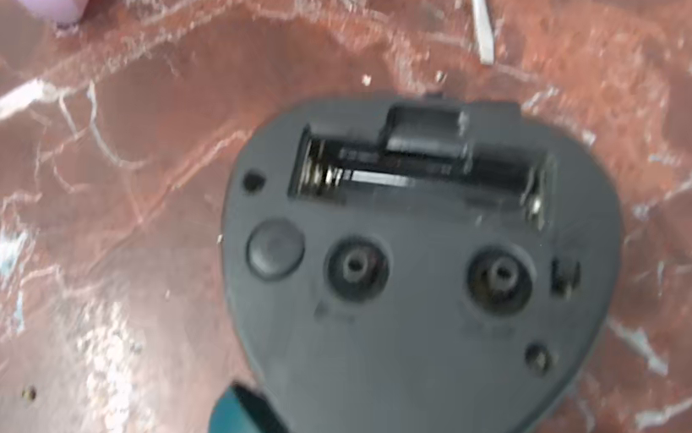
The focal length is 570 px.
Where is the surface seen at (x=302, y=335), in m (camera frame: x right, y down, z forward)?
(-0.008, 0.021, 0.116)

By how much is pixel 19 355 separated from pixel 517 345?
0.15 metres

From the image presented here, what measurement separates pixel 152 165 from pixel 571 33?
0.15 m

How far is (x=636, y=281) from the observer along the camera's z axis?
162mm

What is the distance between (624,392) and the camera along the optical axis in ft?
0.50

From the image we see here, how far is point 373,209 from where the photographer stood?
12.5 cm

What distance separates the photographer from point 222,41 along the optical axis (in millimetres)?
216

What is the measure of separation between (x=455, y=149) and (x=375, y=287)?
3.4 cm

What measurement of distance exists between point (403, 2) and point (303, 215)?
0.387 ft

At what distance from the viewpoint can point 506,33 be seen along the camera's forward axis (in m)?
0.20

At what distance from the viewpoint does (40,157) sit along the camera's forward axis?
21.0 cm

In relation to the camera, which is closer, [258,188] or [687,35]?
[258,188]

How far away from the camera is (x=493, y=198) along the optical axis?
0.13m

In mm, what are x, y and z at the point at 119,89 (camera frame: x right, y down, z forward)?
(-84, -46, 216)

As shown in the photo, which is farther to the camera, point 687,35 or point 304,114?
point 687,35

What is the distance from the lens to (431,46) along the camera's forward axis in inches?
7.93

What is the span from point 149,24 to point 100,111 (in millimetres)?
39

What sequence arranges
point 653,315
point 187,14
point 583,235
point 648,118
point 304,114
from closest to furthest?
point 583,235 → point 304,114 → point 653,315 → point 648,118 → point 187,14

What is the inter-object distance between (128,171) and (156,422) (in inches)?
3.11

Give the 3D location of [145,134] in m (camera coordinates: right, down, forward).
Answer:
(-0.071, -0.029, 0.207)

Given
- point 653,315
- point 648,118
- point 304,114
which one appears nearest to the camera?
point 304,114

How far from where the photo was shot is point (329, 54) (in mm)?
207

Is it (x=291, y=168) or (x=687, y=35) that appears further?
(x=687, y=35)
